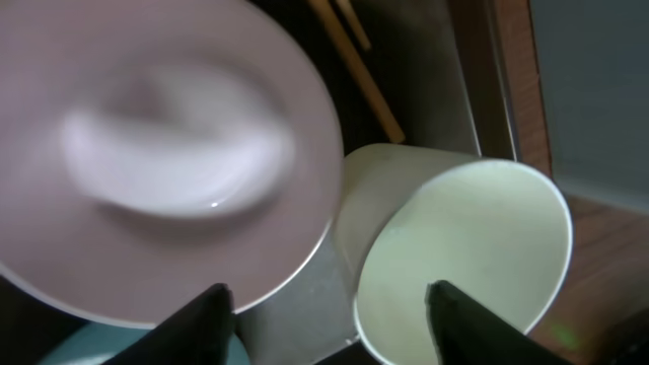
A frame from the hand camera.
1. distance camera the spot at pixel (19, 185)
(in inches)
~4.3 in.
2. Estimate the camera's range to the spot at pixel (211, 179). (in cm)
~14.9 cm.
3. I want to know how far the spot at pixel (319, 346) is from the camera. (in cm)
~20.0 cm.
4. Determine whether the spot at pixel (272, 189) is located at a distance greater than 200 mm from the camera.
Nope.
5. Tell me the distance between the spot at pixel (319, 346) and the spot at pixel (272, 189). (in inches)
~4.4 in.
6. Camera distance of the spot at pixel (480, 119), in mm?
~180 mm.
